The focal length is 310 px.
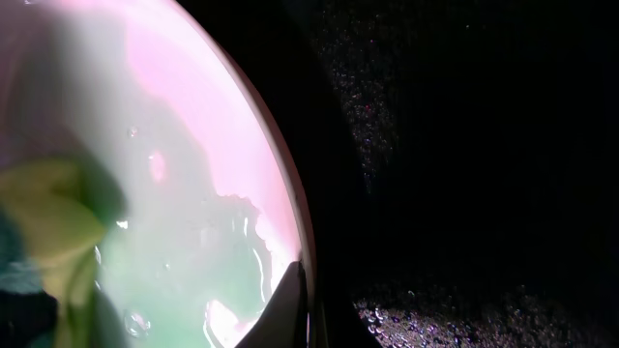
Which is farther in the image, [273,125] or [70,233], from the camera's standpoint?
[70,233]

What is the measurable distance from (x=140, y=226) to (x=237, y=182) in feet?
0.182

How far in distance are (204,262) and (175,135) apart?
5.0 cm

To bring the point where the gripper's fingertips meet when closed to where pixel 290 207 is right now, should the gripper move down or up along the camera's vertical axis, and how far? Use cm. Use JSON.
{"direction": "up", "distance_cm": 2.4}

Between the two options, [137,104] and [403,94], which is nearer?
[403,94]

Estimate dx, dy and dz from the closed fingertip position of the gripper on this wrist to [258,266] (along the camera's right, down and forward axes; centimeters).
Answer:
(-1.7, -0.1, 1.7)

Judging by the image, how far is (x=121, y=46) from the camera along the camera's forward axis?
111 millimetres

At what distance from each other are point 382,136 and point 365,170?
11 millimetres

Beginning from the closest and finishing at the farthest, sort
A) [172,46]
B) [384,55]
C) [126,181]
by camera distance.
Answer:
[384,55]
[172,46]
[126,181]

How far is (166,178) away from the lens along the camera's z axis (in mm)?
120

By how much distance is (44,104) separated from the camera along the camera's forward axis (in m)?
0.134

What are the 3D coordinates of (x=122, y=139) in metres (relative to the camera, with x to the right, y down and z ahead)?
(-0.073, -0.013, 0.123)

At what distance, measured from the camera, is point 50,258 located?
129 mm

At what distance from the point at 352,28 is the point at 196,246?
9.5 centimetres

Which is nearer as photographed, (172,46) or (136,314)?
(172,46)

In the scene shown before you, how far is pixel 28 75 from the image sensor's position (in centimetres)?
13.1

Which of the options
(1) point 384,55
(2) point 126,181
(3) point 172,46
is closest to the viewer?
(1) point 384,55

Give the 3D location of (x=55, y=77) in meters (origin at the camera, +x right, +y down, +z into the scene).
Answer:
(-0.103, -0.039, 0.127)

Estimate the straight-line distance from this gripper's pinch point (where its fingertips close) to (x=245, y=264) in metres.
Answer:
0.030

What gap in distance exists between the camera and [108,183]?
133mm

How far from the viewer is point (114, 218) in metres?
0.137

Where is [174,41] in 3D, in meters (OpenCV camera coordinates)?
(-0.044, -0.043, 0.103)

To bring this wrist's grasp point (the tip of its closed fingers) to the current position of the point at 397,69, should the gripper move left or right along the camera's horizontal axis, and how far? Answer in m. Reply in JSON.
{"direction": "right", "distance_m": 0.024}

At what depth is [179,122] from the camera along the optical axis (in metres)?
0.111

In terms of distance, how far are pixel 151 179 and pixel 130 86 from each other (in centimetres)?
3.6

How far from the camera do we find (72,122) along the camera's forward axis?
13.2 cm
